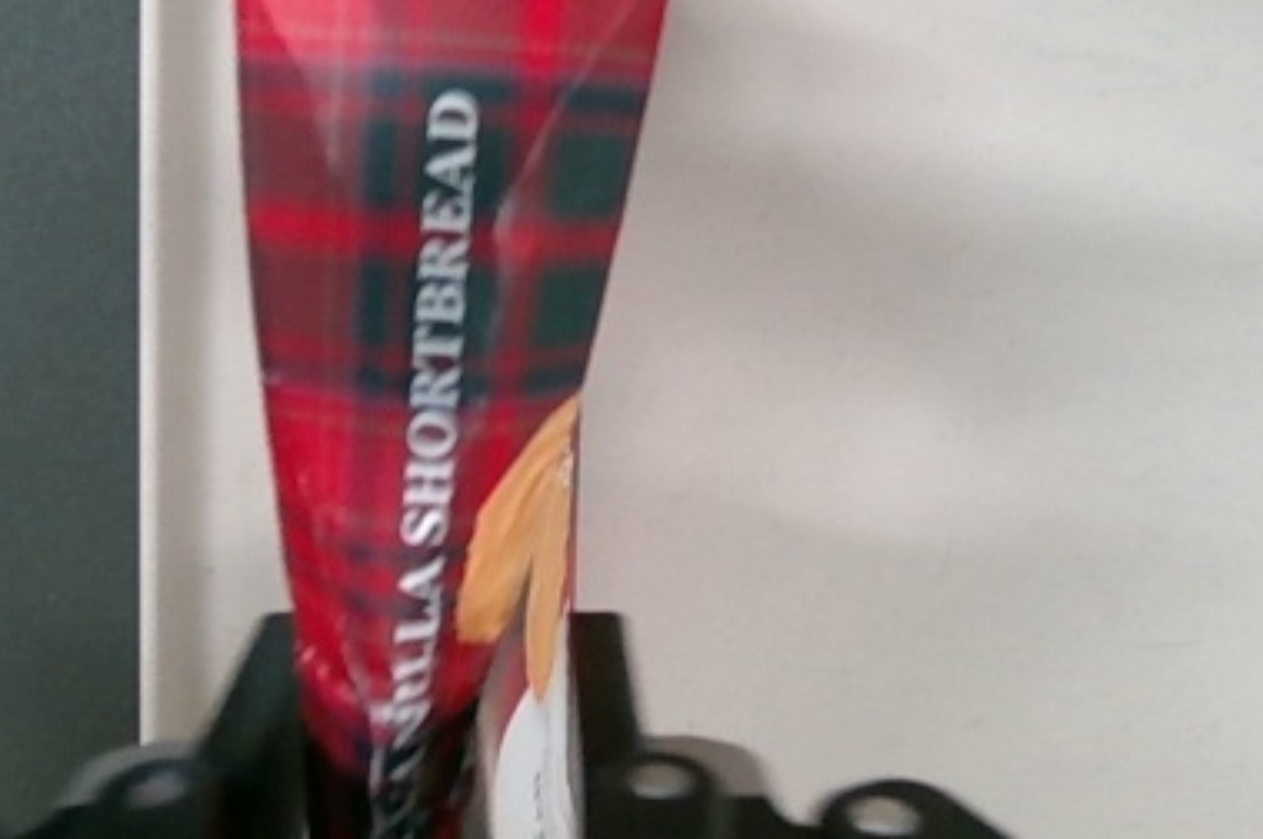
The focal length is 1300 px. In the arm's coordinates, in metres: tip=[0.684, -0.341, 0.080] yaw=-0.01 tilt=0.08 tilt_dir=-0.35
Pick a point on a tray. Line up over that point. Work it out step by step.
Tray: pixel (1084, 414)
Spot straight below the gripper: (431, 670)
Offset right in the image ~ 0.123 m
Offset up in the image ~ 0.006 m
Image right, in the arm's axes = (cos(yaw), sin(yaw)) = (cos(-0.01), sin(-0.01)) = (1.000, -0.010)
Image up, in the arm's axes = (-sin(yaw), cos(yaw)) = (0.010, 1.000)
Move = offset right * image right + offset up * image up = 0.123 * (1.000, -0.010) + 0.006 * (0.010, 1.000) = (0.123, 0.005) m
Goal = tip + move = (0.684, -0.341) + (0.123, 0.005) = (0.807, -0.336) m
Distance to move = sqrt(0.123**2 + 0.005**2) = 0.123 m
Already lined up (within 0.02 m)? 0.123 >= 0.02, so no
